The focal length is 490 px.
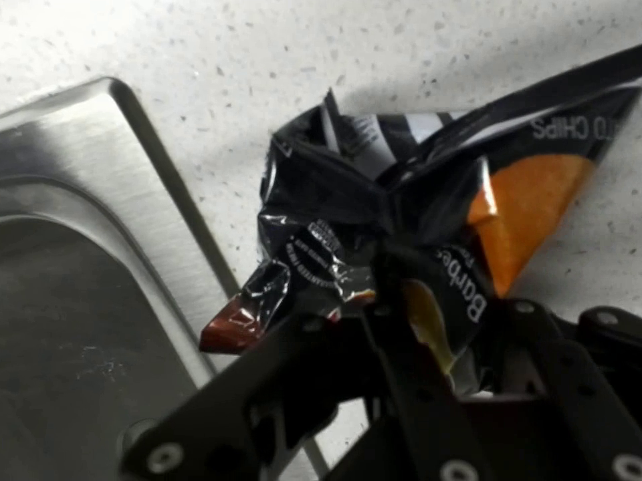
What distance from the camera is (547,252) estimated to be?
0.608ft

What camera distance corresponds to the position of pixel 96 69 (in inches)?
7.38

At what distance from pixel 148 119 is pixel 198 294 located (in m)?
0.078

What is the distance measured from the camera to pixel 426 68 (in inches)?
6.51

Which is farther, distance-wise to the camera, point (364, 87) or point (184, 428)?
point (364, 87)

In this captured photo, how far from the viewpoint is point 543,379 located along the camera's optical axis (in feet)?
0.301

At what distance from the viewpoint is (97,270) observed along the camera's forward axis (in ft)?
1.288

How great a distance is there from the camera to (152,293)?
0.232 metres

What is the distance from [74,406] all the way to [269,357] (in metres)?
0.444

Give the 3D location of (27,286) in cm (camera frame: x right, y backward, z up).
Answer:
(-24.3, -41.3, -3.8)

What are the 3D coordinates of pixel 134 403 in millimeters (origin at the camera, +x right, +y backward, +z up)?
(-170, -454, -149)

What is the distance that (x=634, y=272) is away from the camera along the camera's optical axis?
0.182 metres

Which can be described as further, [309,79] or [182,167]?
[182,167]

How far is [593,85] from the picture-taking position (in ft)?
0.402

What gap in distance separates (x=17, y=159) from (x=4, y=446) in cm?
41.5

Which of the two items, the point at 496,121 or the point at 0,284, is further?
the point at 0,284

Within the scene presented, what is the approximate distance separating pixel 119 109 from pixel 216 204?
51mm

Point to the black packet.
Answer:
(332,194)
